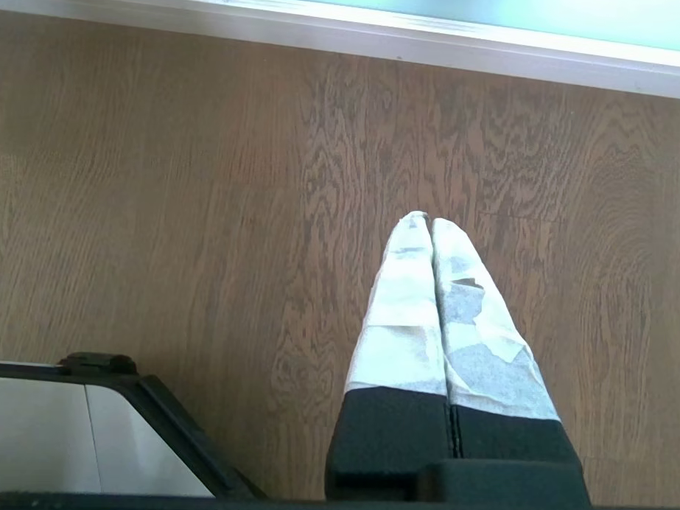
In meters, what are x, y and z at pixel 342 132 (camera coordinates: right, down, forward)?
(0.005, -0.186, 0.718)

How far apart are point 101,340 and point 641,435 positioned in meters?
0.777

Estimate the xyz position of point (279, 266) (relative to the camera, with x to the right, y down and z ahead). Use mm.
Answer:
(-85, 16, 691)

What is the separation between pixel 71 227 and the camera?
71.3 centimetres

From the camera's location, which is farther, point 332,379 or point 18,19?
point 18,19

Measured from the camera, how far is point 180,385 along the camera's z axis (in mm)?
671

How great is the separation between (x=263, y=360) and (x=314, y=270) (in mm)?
145

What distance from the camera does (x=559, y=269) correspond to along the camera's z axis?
2.197 feet

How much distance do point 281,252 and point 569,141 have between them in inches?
18.54

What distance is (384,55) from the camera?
28.59 inches

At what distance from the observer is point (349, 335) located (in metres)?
0.668

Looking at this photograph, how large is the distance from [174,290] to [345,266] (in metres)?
0.244

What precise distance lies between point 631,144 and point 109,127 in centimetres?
79.7

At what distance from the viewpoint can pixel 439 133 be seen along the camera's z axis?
27.97 inches

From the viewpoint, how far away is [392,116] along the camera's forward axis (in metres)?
0.718

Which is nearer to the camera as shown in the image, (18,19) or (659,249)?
(659,249)

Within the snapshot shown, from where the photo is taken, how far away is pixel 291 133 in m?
0.722

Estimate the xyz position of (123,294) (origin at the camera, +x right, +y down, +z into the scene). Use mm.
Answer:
(-304, 56, 695)

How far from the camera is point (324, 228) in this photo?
0.697 meters
